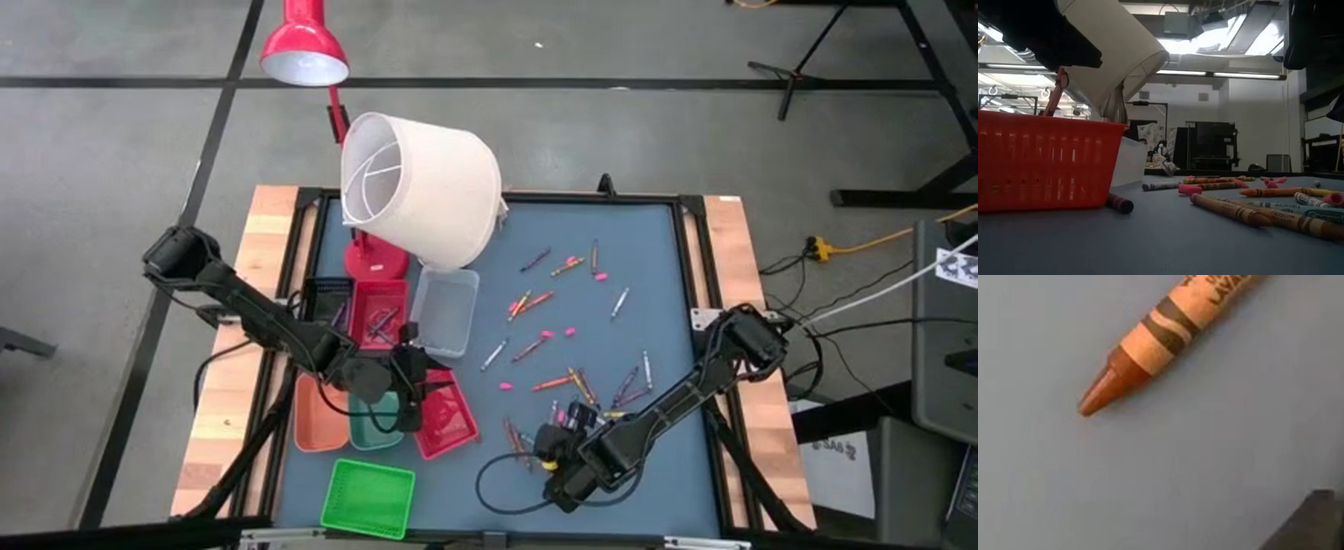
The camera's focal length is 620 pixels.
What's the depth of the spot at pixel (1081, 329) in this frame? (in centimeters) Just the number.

11.1

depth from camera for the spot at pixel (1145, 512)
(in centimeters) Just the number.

10.7

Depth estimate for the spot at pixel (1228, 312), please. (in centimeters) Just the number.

10.4

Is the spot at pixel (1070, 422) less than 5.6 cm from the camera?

No.

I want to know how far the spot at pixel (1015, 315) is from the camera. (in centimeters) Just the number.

11.4

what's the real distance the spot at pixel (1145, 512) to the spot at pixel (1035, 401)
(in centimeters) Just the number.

2.7

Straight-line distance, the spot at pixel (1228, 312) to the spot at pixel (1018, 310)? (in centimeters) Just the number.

3.6

